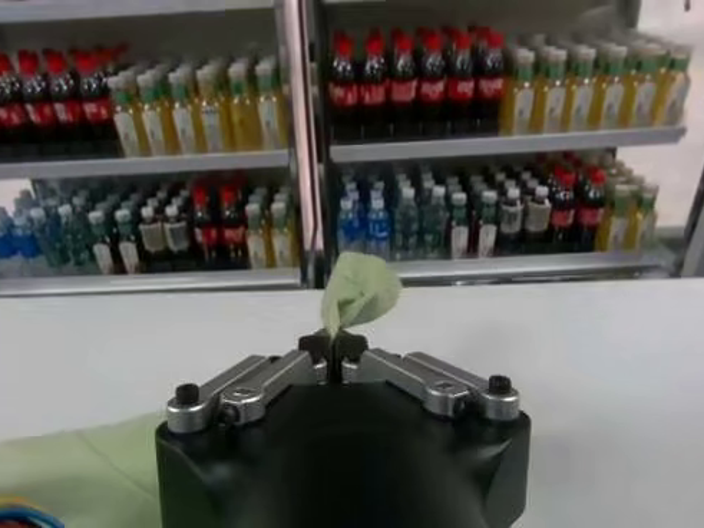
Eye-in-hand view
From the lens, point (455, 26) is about 53 inches away.
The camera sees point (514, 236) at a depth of 50 inches.
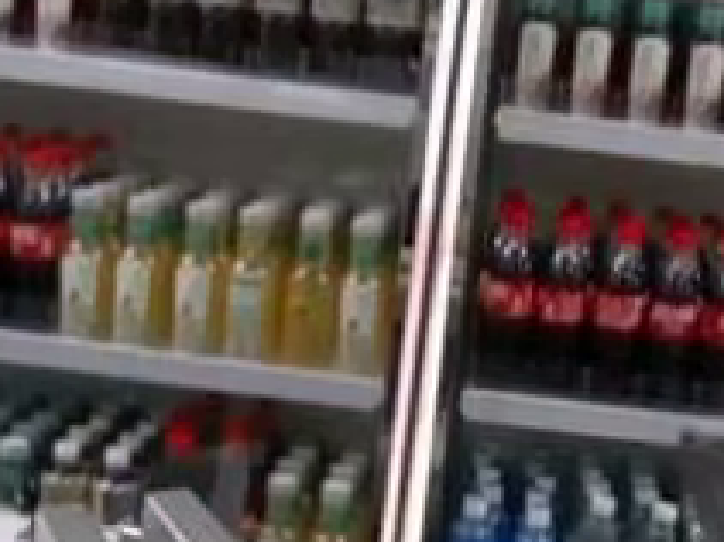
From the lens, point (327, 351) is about 59 inches away.
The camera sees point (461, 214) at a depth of 53 inches.
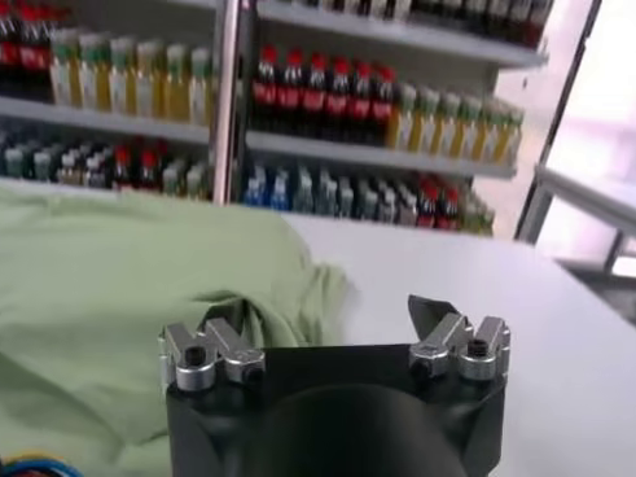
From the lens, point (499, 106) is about 53 inches away.
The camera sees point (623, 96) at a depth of 76 inches.
